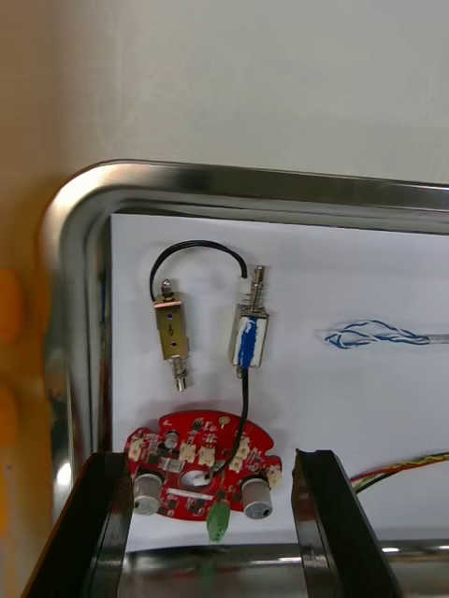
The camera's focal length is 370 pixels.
* **longest side of the green connector at (219, 518):** 2.2 centimeters
* **the circuit board at (181, 447) depth from viewpoint:** 19.6 centimeters
* **the shiny metal tray at (75, 244) camera depth:** 15.9 centimeters
